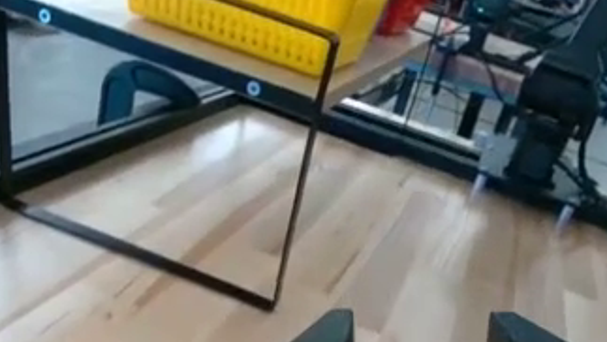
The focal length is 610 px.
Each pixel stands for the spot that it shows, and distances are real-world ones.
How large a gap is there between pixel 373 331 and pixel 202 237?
0.148m

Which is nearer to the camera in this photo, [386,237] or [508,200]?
[386,237]

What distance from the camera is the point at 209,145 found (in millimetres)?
632

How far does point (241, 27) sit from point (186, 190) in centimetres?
20.2

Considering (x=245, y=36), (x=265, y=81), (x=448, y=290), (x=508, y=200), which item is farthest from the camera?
(x=508, y=200)

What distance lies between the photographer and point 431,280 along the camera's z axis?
0.478 metres

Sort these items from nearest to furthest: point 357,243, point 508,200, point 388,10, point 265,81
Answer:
point 265,81 < point 357,243 < point 388,10 < point 508,200

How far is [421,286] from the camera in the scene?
1.526ft

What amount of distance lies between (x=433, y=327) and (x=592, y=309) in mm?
177

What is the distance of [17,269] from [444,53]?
1.529 meters

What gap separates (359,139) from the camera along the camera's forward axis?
768mm

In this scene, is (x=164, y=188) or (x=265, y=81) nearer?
(x=265, y=81)

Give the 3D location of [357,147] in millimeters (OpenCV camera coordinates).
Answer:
(68, -27, 744)

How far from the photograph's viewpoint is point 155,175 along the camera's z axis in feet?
1.779

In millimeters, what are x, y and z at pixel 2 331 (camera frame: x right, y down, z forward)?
(-154, 84, 326)

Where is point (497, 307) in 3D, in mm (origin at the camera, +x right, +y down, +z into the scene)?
(153, 108, 460)

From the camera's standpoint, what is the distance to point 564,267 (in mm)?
559

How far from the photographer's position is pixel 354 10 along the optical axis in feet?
1.148

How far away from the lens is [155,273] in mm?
404

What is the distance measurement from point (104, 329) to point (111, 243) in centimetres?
9.0

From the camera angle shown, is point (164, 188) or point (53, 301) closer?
point (53, 301)

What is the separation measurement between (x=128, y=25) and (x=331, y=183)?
29.7 centimetres

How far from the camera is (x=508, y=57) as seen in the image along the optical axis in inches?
69.02
